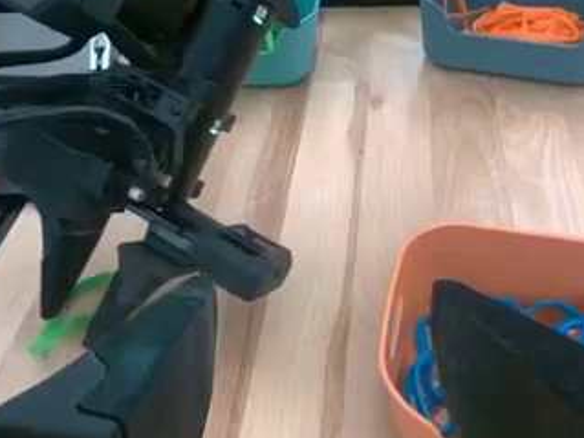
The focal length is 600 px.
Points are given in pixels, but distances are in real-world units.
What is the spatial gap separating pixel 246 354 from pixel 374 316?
72 mm

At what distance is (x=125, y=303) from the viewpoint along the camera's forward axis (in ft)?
0.981

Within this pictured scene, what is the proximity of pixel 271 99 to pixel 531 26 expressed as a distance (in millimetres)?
203

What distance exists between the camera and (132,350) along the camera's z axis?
7.4cm

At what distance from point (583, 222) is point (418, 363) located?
15.1cm

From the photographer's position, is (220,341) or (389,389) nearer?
(389,389)

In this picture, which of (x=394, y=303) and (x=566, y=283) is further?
(x=566, y=283)

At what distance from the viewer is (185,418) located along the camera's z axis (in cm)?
8.0

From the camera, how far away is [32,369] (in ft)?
1.045

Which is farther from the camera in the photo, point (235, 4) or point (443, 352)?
point (235, 4)

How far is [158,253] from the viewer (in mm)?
283

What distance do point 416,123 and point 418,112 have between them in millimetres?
13

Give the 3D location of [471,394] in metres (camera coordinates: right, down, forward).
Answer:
(0.027, 0.027, 0.092)

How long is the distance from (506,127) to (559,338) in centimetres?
37.2

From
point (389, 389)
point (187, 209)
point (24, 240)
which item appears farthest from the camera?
point (24, 240)

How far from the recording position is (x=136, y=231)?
1.259 feet

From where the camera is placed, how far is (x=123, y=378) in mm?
67

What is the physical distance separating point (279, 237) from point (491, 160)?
15.5cm

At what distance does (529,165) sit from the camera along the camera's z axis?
0.397 meters

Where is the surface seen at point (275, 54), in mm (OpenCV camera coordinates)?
(-13, -126, 452)

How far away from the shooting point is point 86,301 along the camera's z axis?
1.136ft

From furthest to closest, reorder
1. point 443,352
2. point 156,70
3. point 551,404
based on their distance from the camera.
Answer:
point 156,70
point 443,352
point 551,404

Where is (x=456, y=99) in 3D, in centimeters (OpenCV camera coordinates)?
(12.4, -9.0, 45.2)
